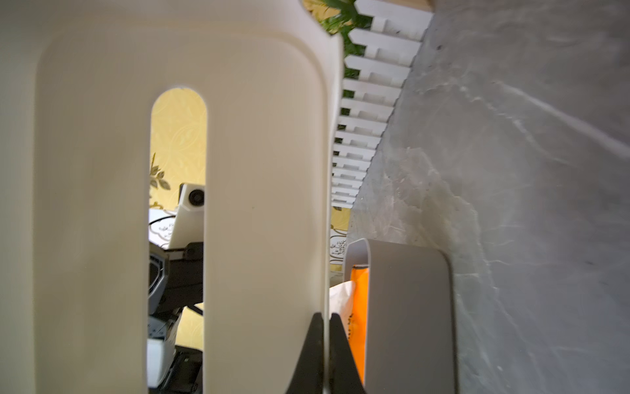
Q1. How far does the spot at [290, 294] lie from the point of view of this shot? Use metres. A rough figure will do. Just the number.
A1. 0.10

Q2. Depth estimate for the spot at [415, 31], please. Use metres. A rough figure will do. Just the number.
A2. 0.36

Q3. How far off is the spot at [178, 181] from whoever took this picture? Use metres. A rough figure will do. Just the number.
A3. 0.70

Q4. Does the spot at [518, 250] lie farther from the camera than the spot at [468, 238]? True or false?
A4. False

